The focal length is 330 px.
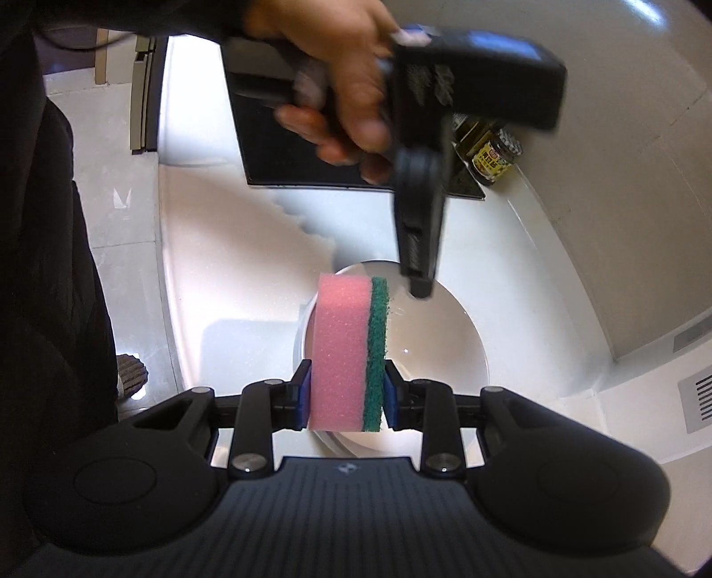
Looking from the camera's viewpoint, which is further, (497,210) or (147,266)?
(147,266)

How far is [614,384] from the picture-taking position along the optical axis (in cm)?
32.6

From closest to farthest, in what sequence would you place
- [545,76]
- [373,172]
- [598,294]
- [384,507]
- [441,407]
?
[384,507], [441,407], [545,76], [373,172], [598,294]

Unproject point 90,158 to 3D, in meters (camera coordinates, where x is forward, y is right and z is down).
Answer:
(1.173, -1.246, -0.626)

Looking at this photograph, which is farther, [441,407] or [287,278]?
[287,278]

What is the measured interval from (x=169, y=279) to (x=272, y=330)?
3.70 inches

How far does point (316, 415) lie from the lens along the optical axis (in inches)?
4.80

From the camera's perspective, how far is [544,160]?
1.629 ft

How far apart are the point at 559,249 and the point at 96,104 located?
2.240 m

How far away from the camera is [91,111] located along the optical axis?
1.267 metres

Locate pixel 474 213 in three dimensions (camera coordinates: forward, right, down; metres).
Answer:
(0.485, 0.202, -0.115)

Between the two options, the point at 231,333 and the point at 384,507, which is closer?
the point at 384,507

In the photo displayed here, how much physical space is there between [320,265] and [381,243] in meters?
0.084

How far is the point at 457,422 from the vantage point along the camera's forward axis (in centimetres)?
7.3

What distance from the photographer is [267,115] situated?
0.378 m

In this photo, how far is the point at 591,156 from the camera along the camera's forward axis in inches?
16.36

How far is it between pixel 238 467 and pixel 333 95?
0.173m

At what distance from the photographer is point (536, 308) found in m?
0.449

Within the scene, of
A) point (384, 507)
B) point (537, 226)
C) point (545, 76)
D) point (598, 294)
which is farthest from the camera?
point (537, 226)

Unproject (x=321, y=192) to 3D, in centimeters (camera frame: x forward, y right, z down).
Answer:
(35.6, -2.7, -10.5)

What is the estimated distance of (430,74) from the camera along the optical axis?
115 millimetres

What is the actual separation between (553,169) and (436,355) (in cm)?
45.2

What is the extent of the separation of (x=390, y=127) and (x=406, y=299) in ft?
0.515
